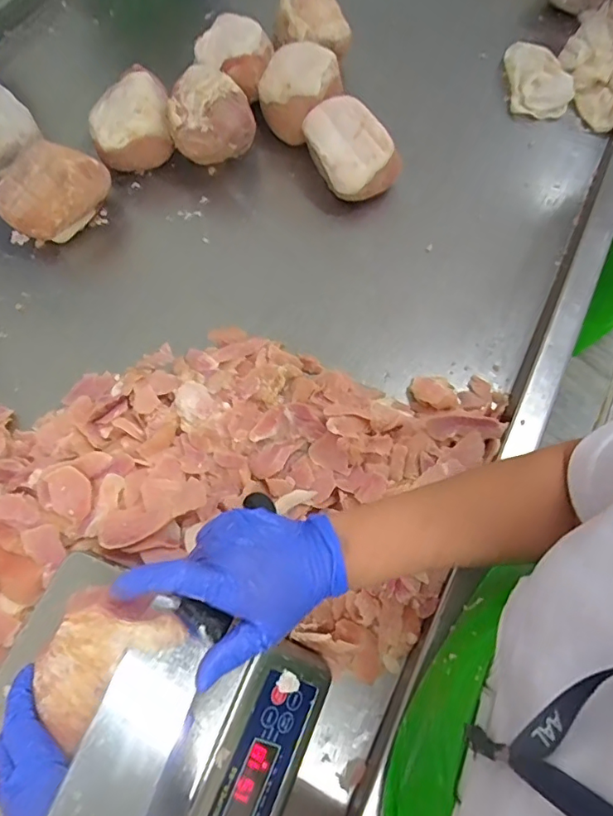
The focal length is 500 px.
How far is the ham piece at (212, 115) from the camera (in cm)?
74.2
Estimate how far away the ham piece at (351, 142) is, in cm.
74.3
